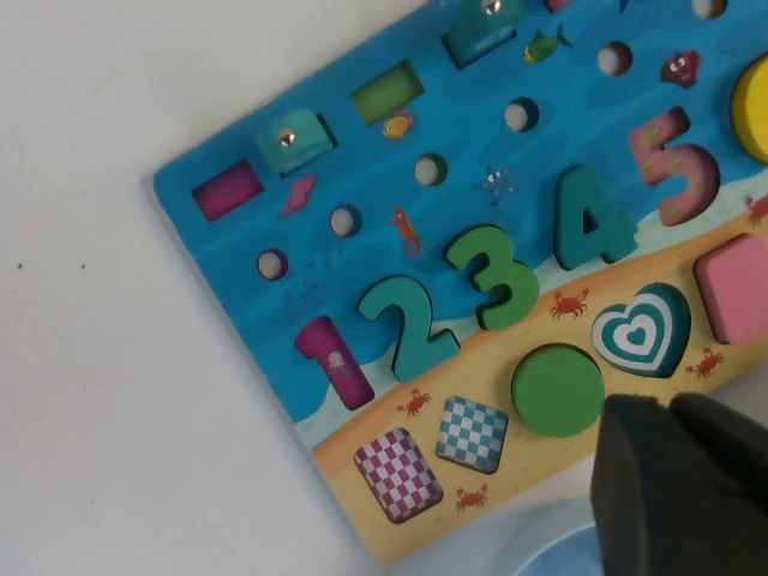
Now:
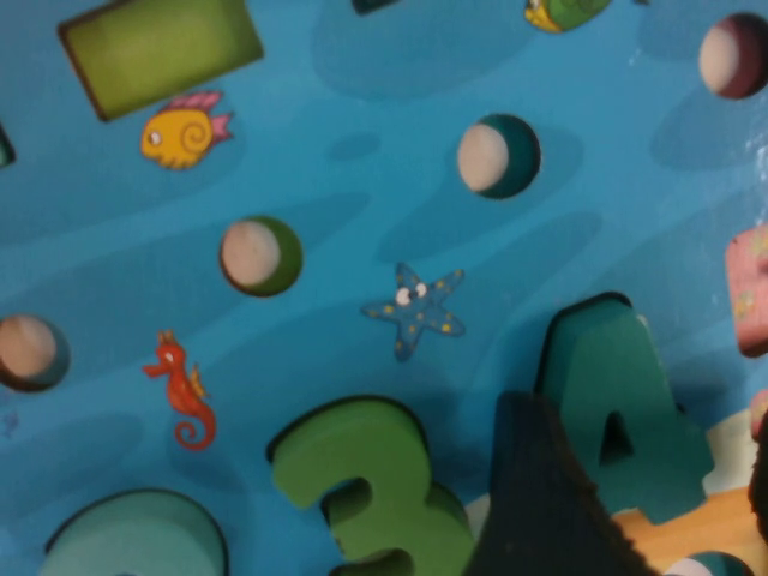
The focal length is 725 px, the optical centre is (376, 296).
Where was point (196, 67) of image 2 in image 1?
[399, 100]
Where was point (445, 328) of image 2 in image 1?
[511, 189]
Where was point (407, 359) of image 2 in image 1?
[496, 205]
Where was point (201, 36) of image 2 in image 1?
[400, 89]
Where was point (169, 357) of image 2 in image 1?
[399, 216]
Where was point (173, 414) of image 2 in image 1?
[403, 240]
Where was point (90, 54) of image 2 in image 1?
[361, 102]
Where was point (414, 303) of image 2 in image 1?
[495, 180]
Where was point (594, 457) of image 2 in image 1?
[581, 230]
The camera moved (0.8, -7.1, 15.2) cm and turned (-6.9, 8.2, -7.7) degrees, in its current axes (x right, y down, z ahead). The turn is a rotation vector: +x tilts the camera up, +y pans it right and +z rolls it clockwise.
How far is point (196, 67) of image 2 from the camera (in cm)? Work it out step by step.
Match in image 1: (399, 100)
Lens distortion: small
Corrected for the turn = (399, 100) rotated by (6.9, -8.2, 7.7) degrees = (327, 0)
Disparity in x = 327 - 196 = 131 px
Pixels from centre = 327 - 376 = -49 px
Depth = (focal length * move right - pixels from centre * move ahead) / disparity = (725 * 0.8 - (-49) * 15.2) / 131 = (580 - (-744.8)) / 131 = 1324.8 / 131 = 10.1 cm
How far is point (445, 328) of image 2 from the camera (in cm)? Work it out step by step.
Match in image 1: (511, 189)
Lens distortion: small
Corrected for the turn = (511, 189) rotated by (6.9, -8.2, 7.7) degrees = (427, 113)
Disparity in y = 113 - 328 = -215 px
Pixels from centre = 113 - 296 = -183 px
Depth = (focal length * move down - pixels from centre * move ahead) / disparity = (725 * (-7.1) - (-183) * 15.2) / (-215) = (-5147.5 - (-2781.6)) / (-215) = -2365.9 / (-215) = 11.0 cm
